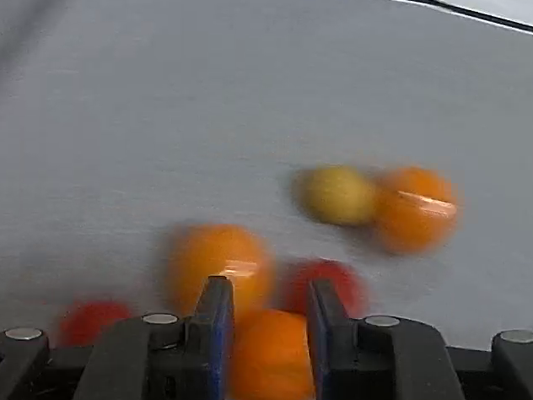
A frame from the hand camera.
Q1. Would the yellow fruit at x=338, y=194 have to move rightward in the image to sit directly above or below the red fruit at x=71, y=327?
A1. no

Q2. If a line-scan sensor read this frame column by column starting from the left edge, which would it capture first, the red fruit at x=71, y=327 or the orange at x=268, y=365?
A2. the red fruit

Q3. If the image is read out row by row starting from the top, is the yellow fruit at x=338, y=194 reached before the red fruit at x=71, y=327?
A3. yes

Q4. To crop the orange at x=268, y=365 out of the photo while keeping the yellow fruit at x=338, y=194, which edge should you trim from: top or bottom?
A4. bottom

